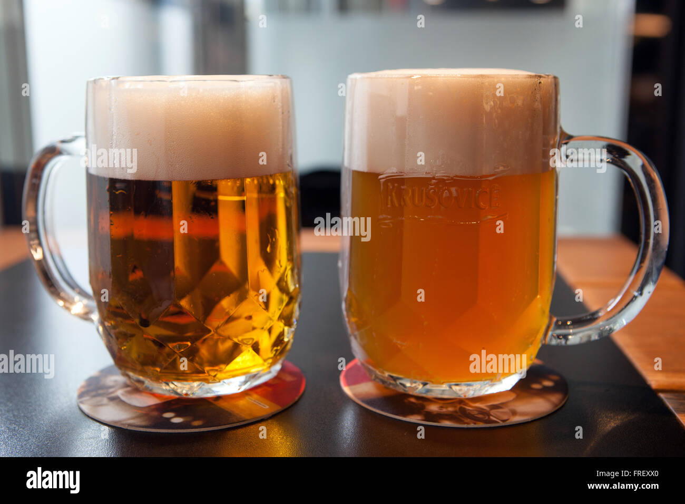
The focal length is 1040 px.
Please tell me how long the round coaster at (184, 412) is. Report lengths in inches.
4.1 inches end to end.

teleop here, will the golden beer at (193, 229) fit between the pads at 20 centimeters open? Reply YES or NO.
YES

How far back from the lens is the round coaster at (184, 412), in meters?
0.487 meters or so.

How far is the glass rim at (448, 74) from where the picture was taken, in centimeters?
Roughly 46.3 centimeters from the viewpoint.

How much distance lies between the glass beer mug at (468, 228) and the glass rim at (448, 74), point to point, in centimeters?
Around 6.9 centimeters.

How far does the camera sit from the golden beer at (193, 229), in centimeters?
47.1 centimeters, roughly.

